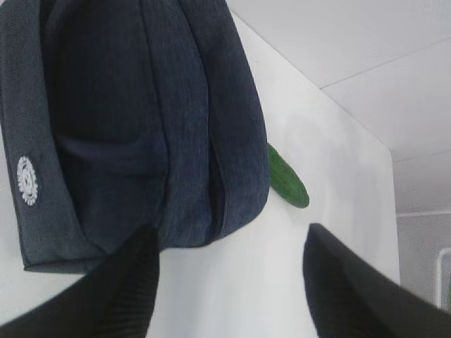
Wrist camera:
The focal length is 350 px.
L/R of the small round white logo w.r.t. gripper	left
